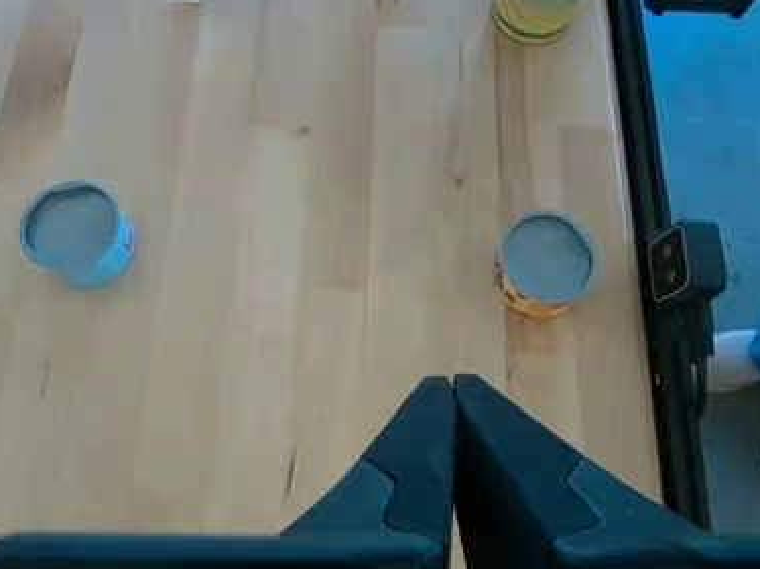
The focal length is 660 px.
Question: Set the gripper width for the blue-labelled can seen at (78,232): how wide is it (cm)?
Answer: Best guess: 7.3 cm.

